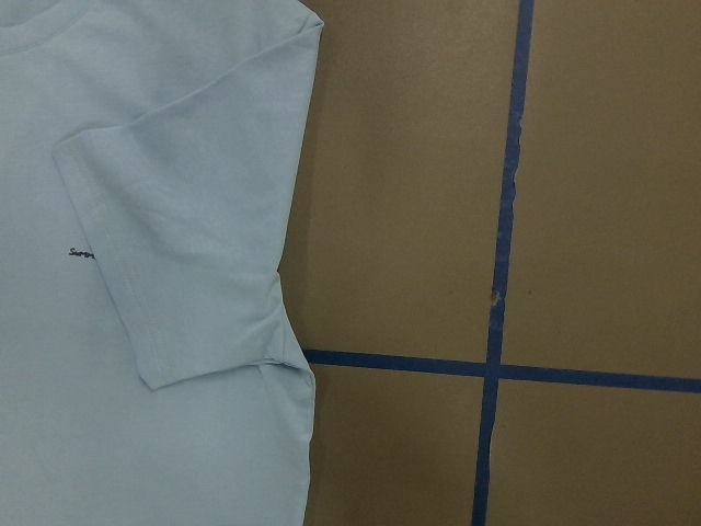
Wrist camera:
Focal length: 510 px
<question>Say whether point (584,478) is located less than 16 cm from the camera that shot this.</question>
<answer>nope</answer>
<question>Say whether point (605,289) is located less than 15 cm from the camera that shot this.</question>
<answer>nope</answer>
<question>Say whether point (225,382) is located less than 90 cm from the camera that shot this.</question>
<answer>yep</answer>
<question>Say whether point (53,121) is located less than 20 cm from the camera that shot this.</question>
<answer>nope</answer>
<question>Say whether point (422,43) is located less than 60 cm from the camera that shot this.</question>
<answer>yep</answer>
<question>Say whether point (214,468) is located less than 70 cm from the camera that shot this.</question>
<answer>yep</answer>
